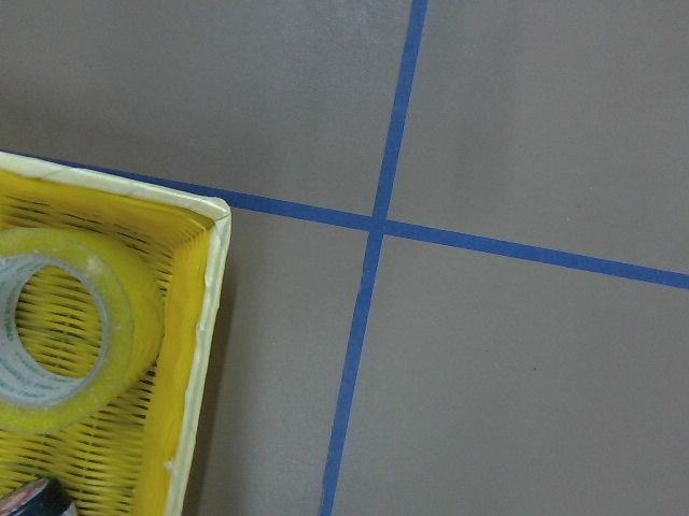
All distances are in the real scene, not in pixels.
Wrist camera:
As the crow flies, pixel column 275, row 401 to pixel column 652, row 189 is twelve inches.
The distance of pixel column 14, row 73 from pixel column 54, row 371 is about eight inches.
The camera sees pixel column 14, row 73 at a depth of thirteen inches.
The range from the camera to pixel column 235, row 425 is thirteen inches.
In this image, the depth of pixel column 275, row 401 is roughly thirteen inches.
